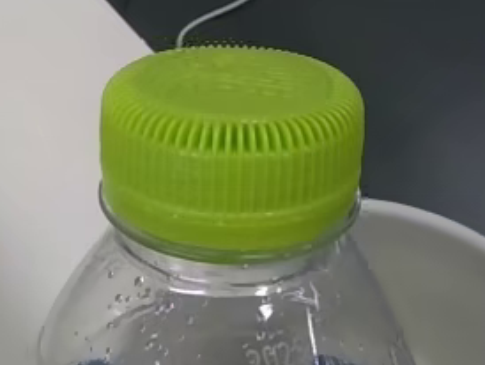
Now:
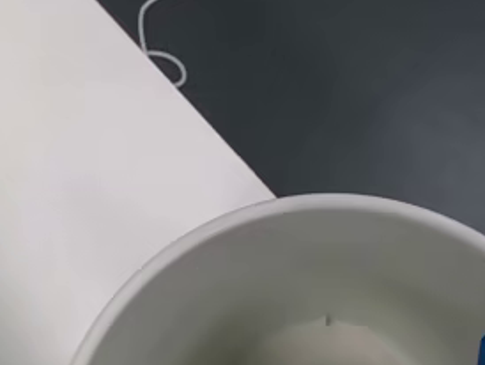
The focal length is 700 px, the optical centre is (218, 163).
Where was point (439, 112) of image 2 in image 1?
[477, 131]
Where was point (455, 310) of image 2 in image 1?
[464, 312]
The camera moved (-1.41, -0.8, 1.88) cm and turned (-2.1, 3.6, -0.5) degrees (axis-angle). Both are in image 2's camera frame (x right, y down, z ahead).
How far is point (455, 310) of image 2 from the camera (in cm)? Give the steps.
Same point in image 1: (464, 312)
Lens distortion: small
With the camera's turn undone = (464, 312) rotated by (2.1, -3.6, 0.5) degrees = (413, 285)
Shift in x = 413 − 455 = -42 px
Pixels from centre = 413 − 218 = 195 px
Depth = (focal length × move right − pixels from centre × move ahead) / shift = (700 × (-1.41) − 195 × 1.88) / (-42) = (-987 − 366.6) / (-42) = -1353.6 / (-42) = 32.2 cm
